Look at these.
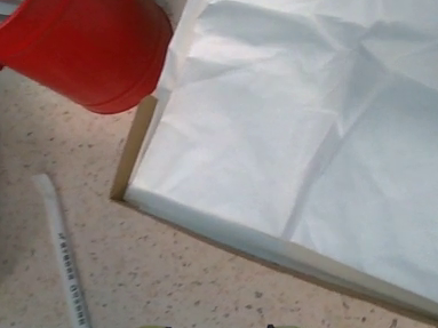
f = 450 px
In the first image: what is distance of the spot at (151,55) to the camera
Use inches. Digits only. 11.6
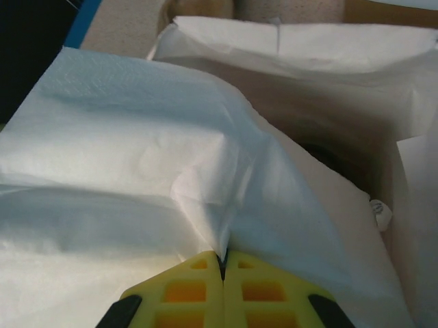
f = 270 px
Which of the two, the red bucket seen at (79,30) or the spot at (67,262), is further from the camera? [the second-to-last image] spot at (67,262)
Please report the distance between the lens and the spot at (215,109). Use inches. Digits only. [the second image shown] 4.4
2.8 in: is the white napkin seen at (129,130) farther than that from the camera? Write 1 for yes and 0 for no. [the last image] 1
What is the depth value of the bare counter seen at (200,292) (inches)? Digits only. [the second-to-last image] 10.4
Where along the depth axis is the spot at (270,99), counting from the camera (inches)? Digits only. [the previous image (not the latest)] 9.0
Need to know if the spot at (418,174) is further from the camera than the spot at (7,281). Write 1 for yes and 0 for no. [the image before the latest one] 0
